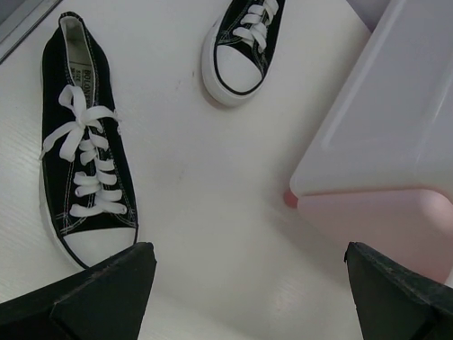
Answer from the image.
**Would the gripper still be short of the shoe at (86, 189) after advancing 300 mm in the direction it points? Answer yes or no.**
No.

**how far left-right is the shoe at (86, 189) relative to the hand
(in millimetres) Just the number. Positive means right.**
-163

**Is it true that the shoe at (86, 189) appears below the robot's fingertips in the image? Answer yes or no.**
No.

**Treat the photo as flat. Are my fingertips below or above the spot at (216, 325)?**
Above.

